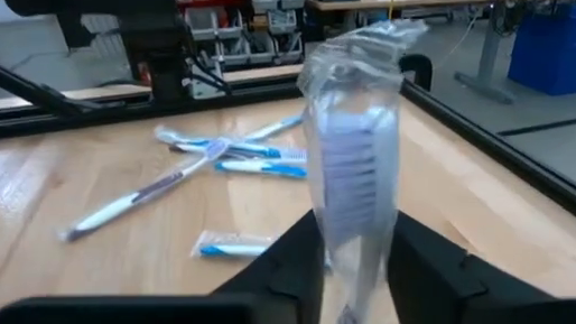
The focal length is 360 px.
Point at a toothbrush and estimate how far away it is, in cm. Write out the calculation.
Location: (150, 192)
Endpoints: (65, 241), (230, 141)
Size in the image = √((230 − 65)² + (241 − 141)²) = 193 px
Physical size ≈ 19.3 cm
Distance from the camera = focal length × physical size / size in the image = 360 × 19.3 / 193 = 36.0 cm
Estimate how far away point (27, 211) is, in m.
0.35
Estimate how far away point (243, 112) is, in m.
0.55
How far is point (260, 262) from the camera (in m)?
0.07
